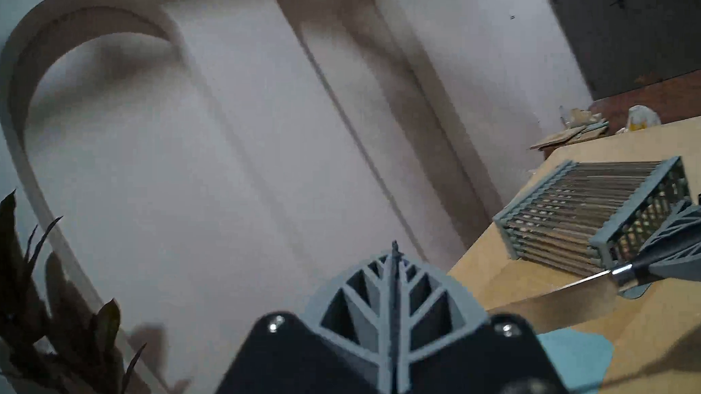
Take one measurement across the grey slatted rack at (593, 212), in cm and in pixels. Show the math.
Physical span ≈ 30.7 cm
Edge pixels: (504, 246), (686, 178)
Span in the image = √((686 - 504)² + (246 - 178)²) = 194 px
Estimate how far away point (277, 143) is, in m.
1.452
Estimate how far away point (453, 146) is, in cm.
233.7
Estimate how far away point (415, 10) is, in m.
2.144
